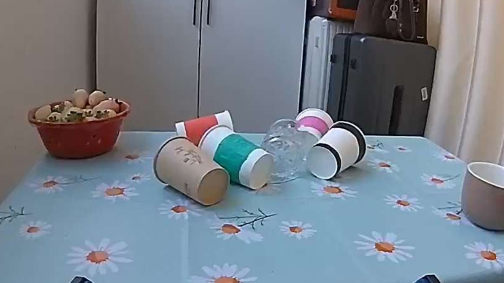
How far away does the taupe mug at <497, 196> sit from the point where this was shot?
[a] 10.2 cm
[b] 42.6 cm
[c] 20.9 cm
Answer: [b]
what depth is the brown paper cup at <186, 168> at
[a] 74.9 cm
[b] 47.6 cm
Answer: [b]
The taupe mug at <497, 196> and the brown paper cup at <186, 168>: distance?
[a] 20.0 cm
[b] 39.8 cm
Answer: [b]
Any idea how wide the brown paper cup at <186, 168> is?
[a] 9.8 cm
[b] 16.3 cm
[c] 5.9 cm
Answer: [c]
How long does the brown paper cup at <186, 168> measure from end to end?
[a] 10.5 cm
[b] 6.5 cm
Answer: [a]
